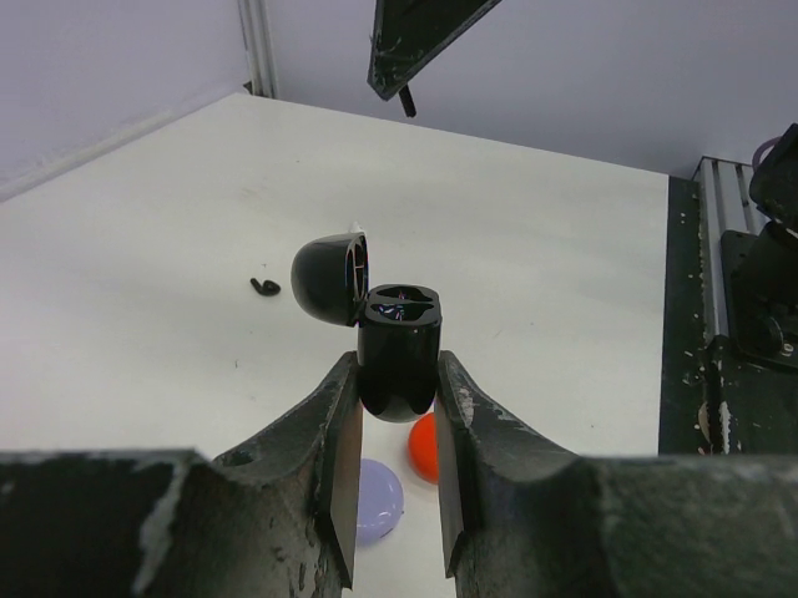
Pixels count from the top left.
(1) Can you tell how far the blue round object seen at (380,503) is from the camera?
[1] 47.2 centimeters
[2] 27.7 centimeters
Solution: [2] 27.7 centimeters
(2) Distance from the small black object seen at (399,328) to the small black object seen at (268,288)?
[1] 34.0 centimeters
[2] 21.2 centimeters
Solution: [1] 34.0 centimeters
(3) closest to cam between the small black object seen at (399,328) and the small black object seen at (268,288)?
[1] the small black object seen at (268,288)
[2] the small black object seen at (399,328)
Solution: [2] the small black object seen at (399,328)
